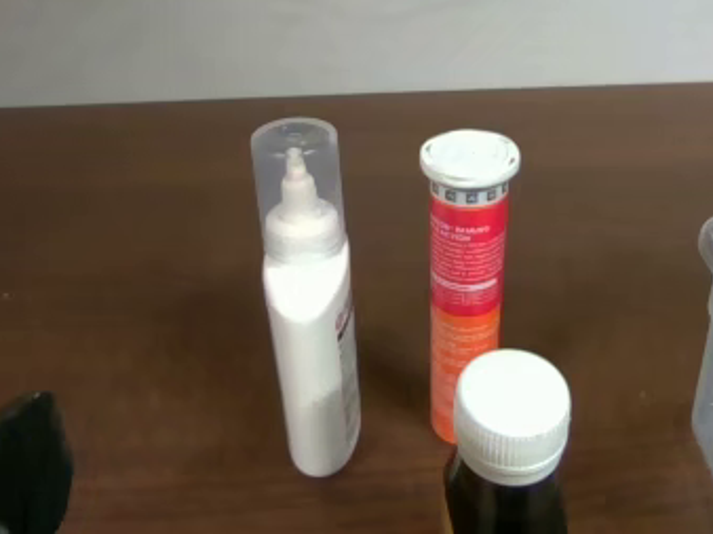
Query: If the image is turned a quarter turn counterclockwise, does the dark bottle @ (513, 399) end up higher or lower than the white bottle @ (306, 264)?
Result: higher
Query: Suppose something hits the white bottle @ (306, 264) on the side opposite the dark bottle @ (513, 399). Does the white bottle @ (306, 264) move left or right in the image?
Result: right
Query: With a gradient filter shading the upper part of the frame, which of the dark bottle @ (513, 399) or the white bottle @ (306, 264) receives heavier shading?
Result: the white bottle
